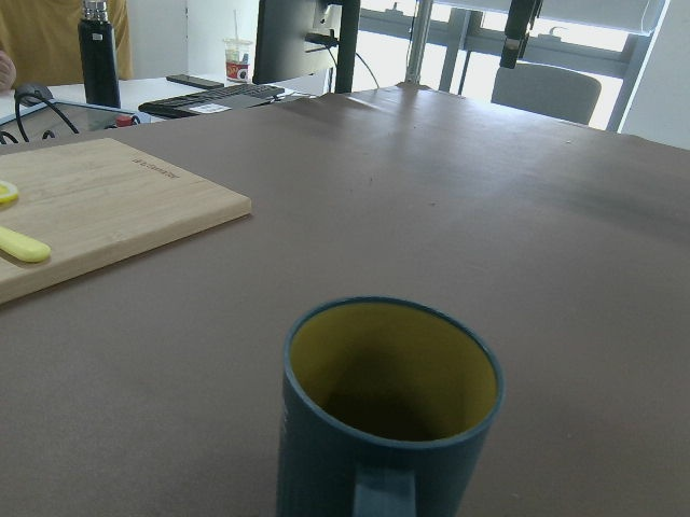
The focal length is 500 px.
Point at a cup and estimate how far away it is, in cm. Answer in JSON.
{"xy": [394, 388], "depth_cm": 23.3}
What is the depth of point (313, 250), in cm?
45.9
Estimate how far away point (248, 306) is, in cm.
36.9
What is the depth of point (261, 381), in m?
0.30
